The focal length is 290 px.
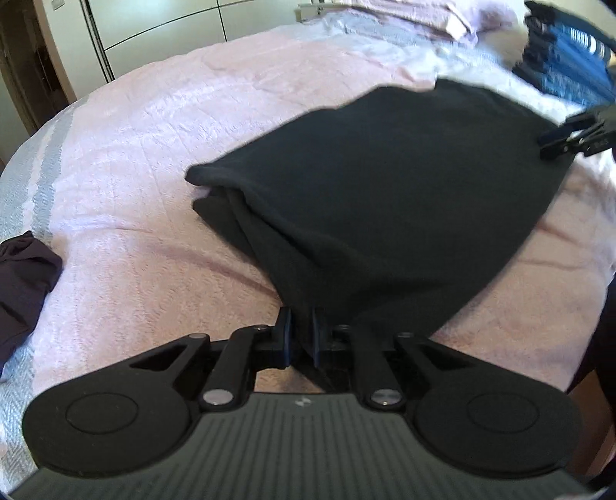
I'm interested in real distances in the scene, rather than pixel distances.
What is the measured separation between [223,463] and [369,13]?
4.555 ft

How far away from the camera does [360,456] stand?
1.67 inches

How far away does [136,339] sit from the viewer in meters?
0.200

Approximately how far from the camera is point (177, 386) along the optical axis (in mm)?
63

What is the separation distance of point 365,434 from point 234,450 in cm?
2.5

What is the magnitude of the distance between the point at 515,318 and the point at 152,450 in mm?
249

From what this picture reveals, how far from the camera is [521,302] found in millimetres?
194

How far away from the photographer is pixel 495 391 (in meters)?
0.054

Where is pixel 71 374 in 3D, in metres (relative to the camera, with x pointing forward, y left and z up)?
(0.178, 0.207, -0.109)

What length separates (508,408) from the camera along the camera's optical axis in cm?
4.7

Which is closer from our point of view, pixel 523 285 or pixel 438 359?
pixel 438 359

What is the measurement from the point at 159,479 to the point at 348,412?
0.041 metres

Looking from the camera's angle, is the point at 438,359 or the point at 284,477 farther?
the point at 438,359

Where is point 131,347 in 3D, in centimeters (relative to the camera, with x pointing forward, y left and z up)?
(19.6, 14.0, -7.7)

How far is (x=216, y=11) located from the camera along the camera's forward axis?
1573 millimetres

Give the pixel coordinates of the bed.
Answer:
(162, 162)

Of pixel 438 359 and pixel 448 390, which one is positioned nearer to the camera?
pixel 448 390

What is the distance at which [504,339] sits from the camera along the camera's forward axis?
17.9 cm
